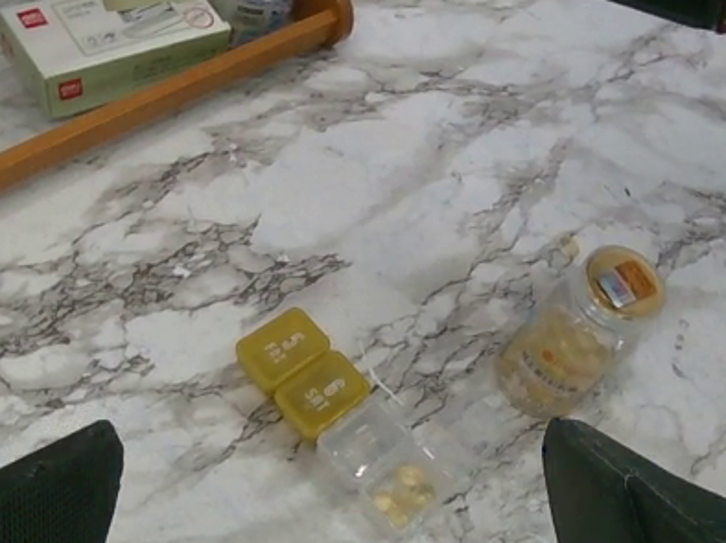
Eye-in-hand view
* **viewer distance to the surface at <48, 243>:** 37 centimeters
* **the surface at <351, 267>-to-surface at <367, 69> depth gap:** 10 centimeters
* **greater camera distance (the surface at <133, 254>, the surface at <339, 103>):** the surface at <339, 103>
* **the surface at <339, 103>–the surface at <48, 243> distance:** 20 centimeters
* **the surface at <590, 400> distance from lens:** 39 centimeters
